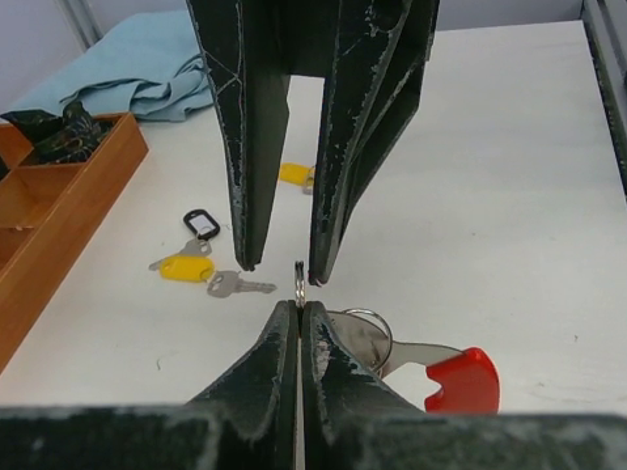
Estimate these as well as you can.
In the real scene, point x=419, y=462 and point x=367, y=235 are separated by 37cm, point to point.
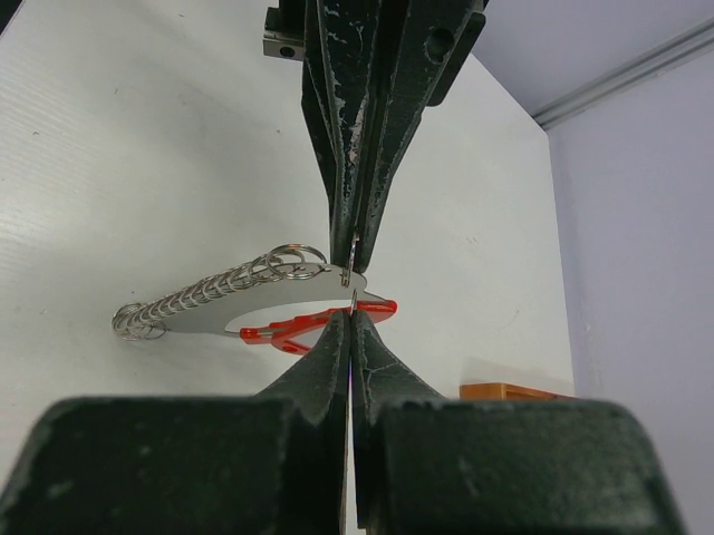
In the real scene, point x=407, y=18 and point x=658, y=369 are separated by 61cm, point to point.
